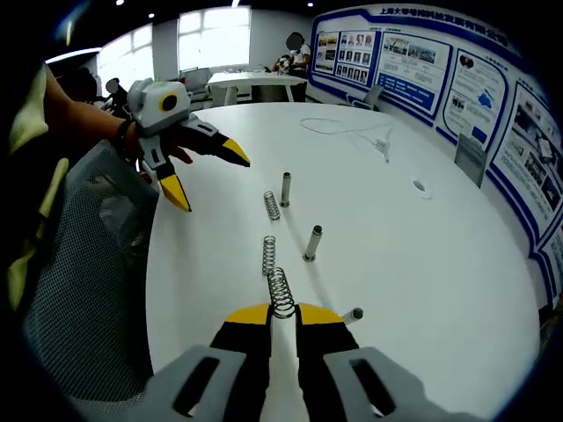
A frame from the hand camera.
Give me the range from the camera to point (256, 200). Answer in a sentence. The camera is 30.5 centimeters from point (256, 200).
So how far away from us is point (390, 192) in this picture? Tell me briefly. 35.5 centimeters.
What's the range from the camera to point (337, 94)? Answer in a sentence. It's 296.4 centimeters away.
Which is further into the scene, point (317, 162) or point (255, 95)? Answer in a sentence. Point (255, 95) lies farther out.
Estimate how far point (406, 323) lies from point (390, 192) in the physical scene. Tell me briefly. Roughly 27.1 centimeters.
What's the as-the-crow-flies distance from point (256, 200) to point (255, 95)? Tell me briefly. About 335.7 centimeters.
Compute the depth of point (406, 323) in camera coordinates. Tell me briefly. Looks like 17.7 centimeters.
